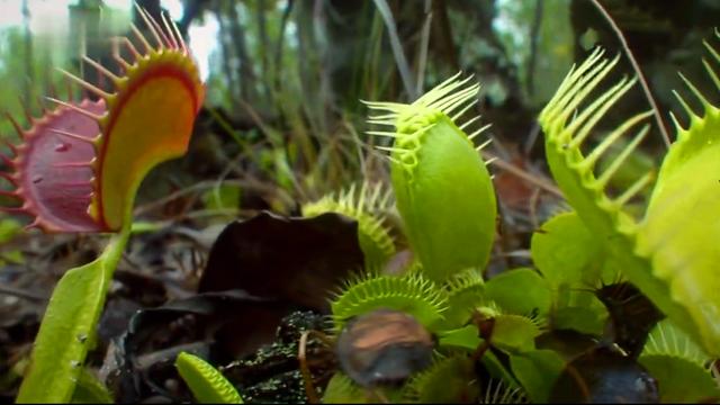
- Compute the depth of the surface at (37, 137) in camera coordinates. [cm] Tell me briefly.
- Somewhere near 19.9cm.
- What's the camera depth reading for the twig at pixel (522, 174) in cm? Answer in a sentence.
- The twig at pixel (522, 174) sits about 34.5cm away.
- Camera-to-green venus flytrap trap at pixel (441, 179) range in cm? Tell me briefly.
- Close to 18.9cm.
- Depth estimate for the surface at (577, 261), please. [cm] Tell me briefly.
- 19.0cm, roughly.
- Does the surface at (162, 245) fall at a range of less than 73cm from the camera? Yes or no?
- Yes.
